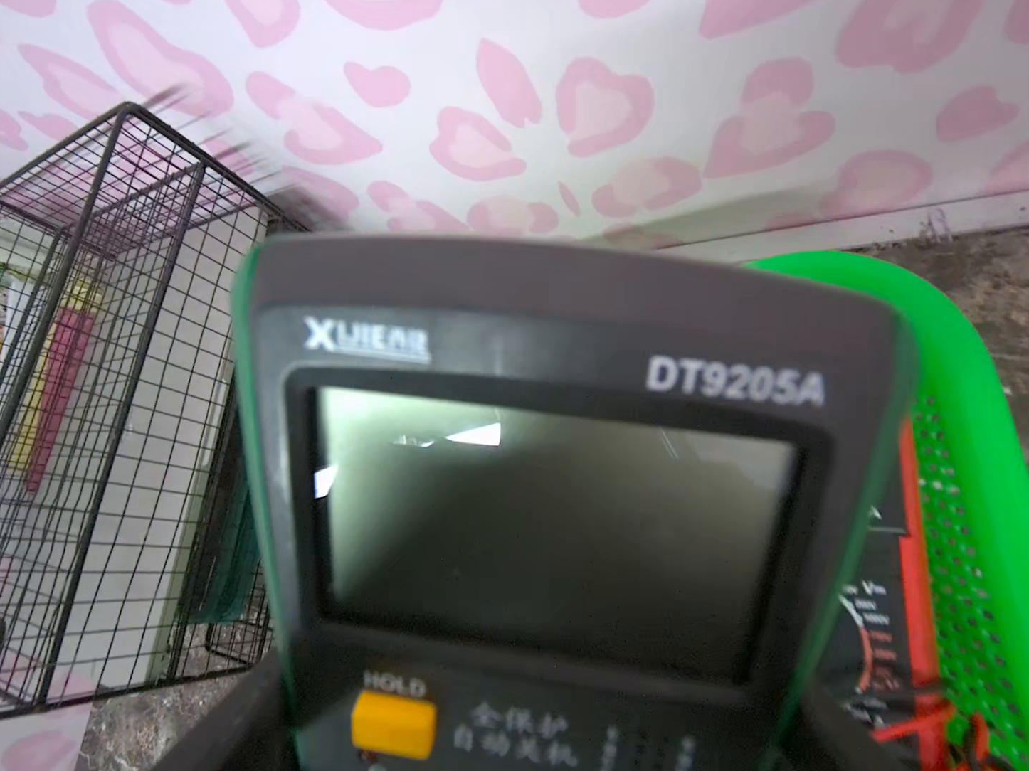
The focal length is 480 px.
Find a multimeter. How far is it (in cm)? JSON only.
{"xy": [566, 409], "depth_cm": 5.4}
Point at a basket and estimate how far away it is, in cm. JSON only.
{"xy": [1012, 651], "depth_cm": 16.9}
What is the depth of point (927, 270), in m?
0.286
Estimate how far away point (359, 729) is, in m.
0.069
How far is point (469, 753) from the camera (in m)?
0.068
